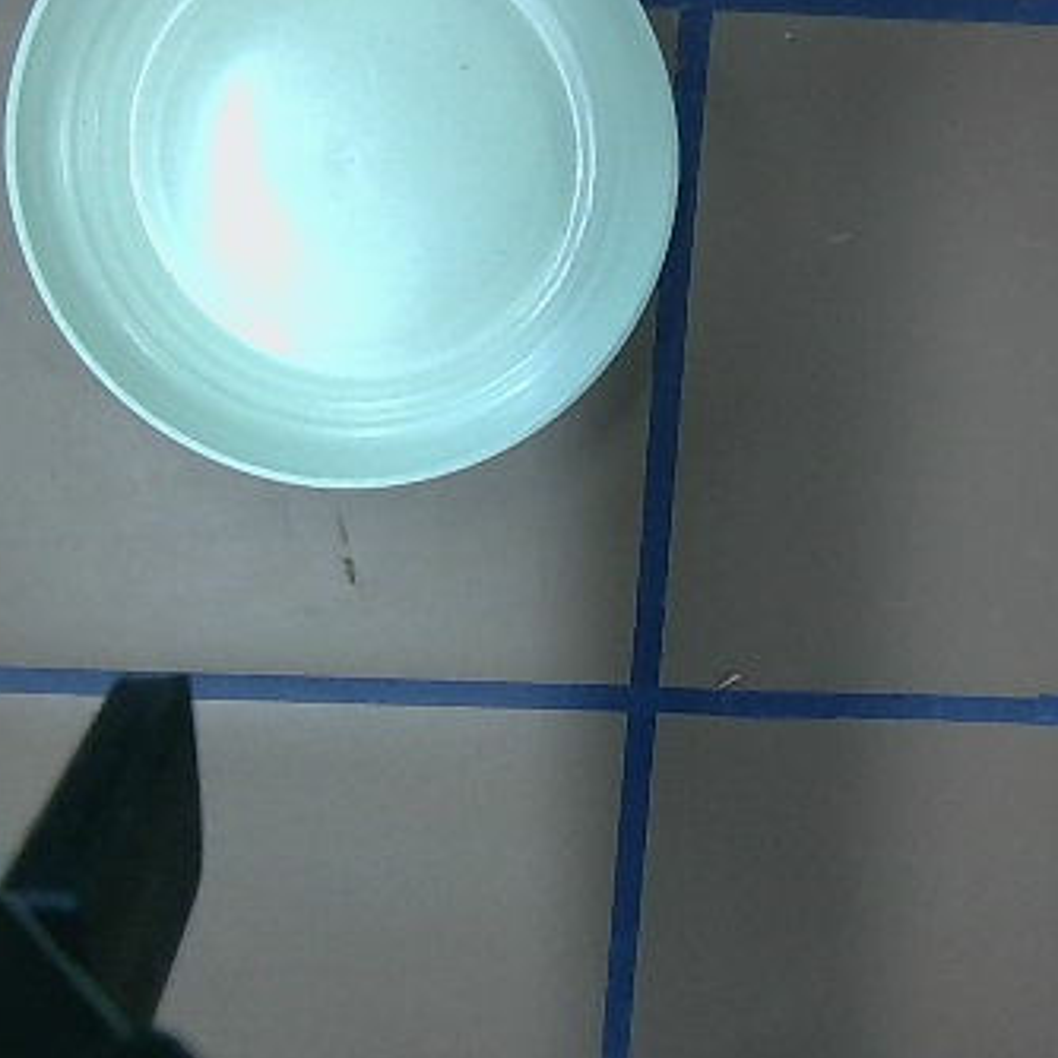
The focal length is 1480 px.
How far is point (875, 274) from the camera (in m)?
0.472
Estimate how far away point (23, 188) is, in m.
0.434
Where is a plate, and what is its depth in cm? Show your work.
Location: (340, 153)
Endpoints: (4, 153), (676, 153)
Size in pixels = 676 - 4 = 672 px
Real size ≈ 19.6 cm
Depth = focal length × real size / size in pixels = 1480 × 19.6 / 672 = 43.2 cm
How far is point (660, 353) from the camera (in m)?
0.478
